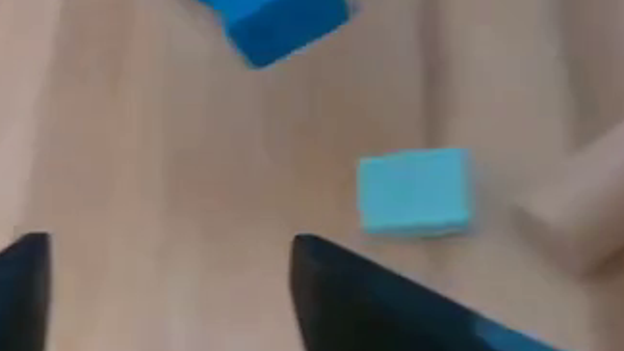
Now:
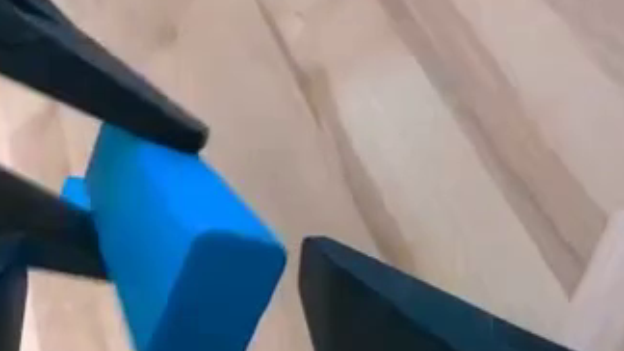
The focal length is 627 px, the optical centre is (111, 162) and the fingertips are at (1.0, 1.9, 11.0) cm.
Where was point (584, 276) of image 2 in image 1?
[595, 141]
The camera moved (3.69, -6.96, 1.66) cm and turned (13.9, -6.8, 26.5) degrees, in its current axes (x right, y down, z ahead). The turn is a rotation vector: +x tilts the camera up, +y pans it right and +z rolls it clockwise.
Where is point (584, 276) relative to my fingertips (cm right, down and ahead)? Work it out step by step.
Match in image 1: (595, 141)
Lens distortion: small
Without the rotation = (595, 141) rotated by (-13.9, 6.8, -26.5) degrees = (678, 43)
Shift in y = 43 - 276 = -233 px
Pixels from centre = 43 - 162 = -119 px
Depth = (focal length * move down - pixels from centre * move ahead) / shift = (627 * (-6.96) - (-119) * 1.66) / (-233) = (-4363.92 - (-197.54)) / (-233) = -4166.38 / (-233) = 17.9 cm
Right of the camera ≈ 13.7 cm
Down from the camera ≈ 3.3 cm
Offset = (right, down, depth) - fingertips = (13.7, 3.3, 17.9) - (1.0, 1.9, 11.0) = (12.7, 1.4, 6.9) cm
Would closing now pinch that exact spot? no
